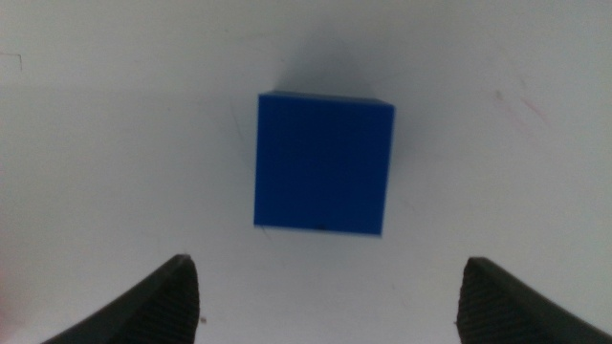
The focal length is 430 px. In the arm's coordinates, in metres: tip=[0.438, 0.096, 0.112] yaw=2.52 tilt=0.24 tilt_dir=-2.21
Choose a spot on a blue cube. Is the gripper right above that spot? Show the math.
Blue cube: pixel (323, 134)
Going straight down, the gripper lands at: (316, 217)
Error right in the picture ≈ 0.001 m
Error up in the picture ≈ 0.041 m
Picture right, in the arm's axes = (cos(yaw), sin(yaw)) = (cos(2.52), sin(2.52)) = (-0.813, 0.582)
Picture up, in the arm's axes = (-sin(yaw), cos(yaw)) = (-0.582, -0.813)
Move = error right * picture right + error up * picture up = 0.001 * (-0.813, 0.582) + 0.041 * (-0.582, -0.813) = (-0.025, -0.033) m
Target = tip + move = (0.438, 0.096) + (-0.025, -0.033) = (0.413, 0.063) m
Length of the move = sqrt((-0.025)^2 + (-0.033)^2) = 0.041 m
Lined up (within 0.02 m)? 0.041 >= 0.02, so no
